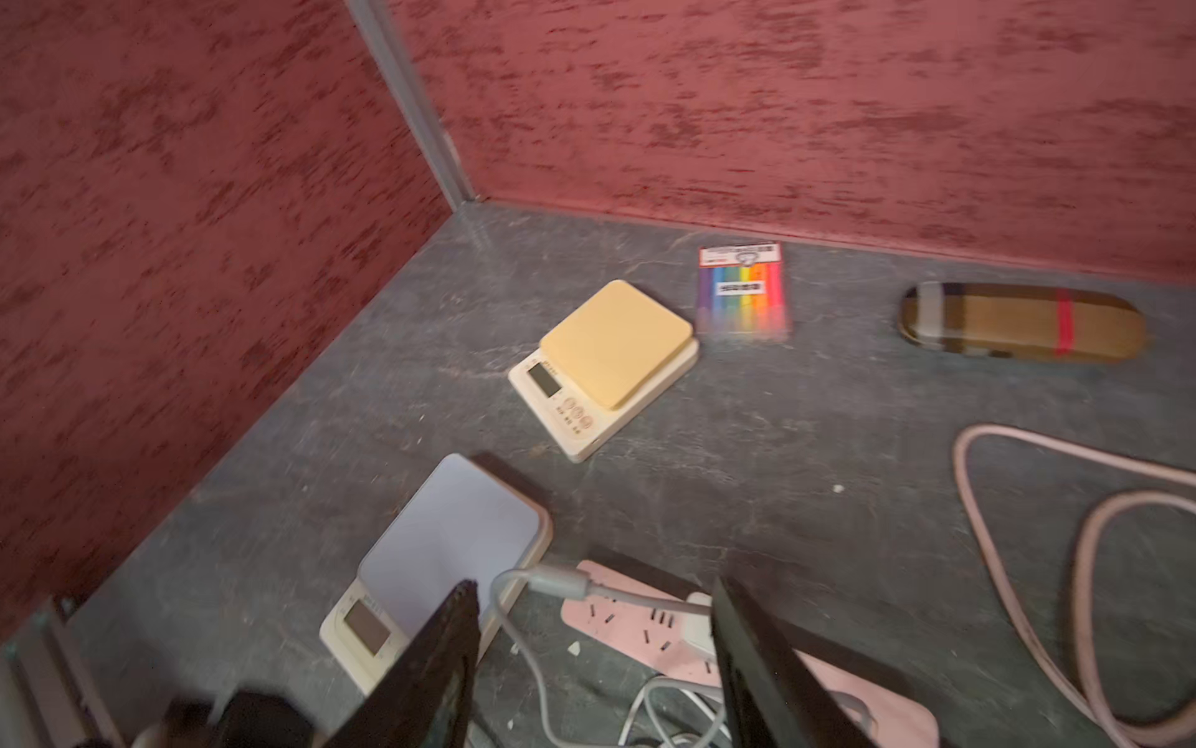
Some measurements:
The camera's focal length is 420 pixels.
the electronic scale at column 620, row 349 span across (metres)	0.173
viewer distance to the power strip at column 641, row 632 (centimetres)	29.3
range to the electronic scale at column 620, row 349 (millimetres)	436
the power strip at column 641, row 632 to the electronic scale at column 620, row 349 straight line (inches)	9.3
